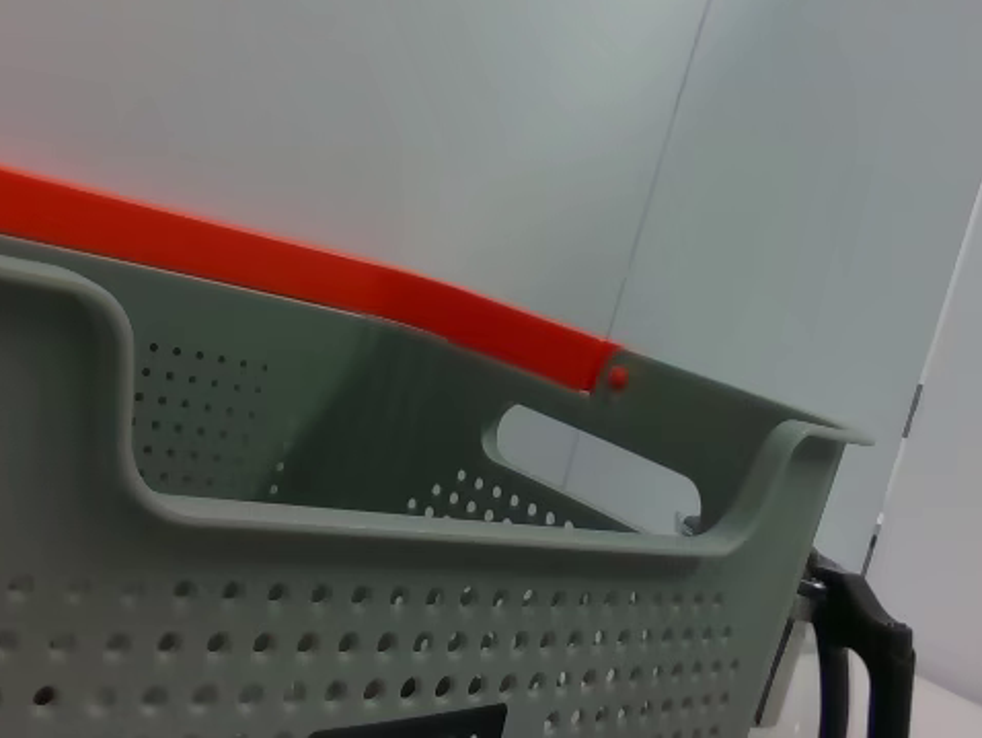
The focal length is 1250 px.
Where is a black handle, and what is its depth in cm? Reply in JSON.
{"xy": [851, 619], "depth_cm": 54.8}
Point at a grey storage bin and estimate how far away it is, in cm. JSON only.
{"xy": [97, 547], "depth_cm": 21.7}
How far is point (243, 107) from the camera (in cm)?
50.8
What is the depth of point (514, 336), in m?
0.528
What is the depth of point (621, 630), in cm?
32.2
